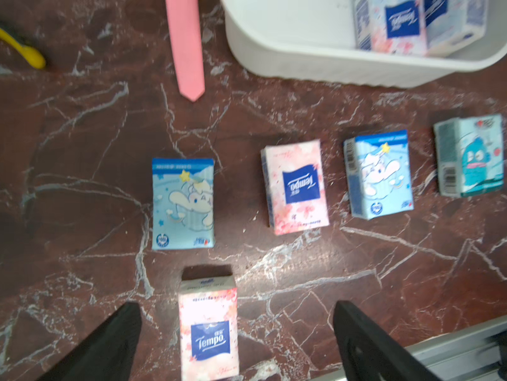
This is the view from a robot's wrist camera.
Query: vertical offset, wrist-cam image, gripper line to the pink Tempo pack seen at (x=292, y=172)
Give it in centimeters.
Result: Nudge it 1.6cm up.
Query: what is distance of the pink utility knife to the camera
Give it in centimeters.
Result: The camera is 19.6cm from the pink utility knife.
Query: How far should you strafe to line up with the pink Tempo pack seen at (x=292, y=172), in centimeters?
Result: 5.0cm right, roughly.
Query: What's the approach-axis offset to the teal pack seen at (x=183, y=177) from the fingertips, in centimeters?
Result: Approximately 10.2cm.
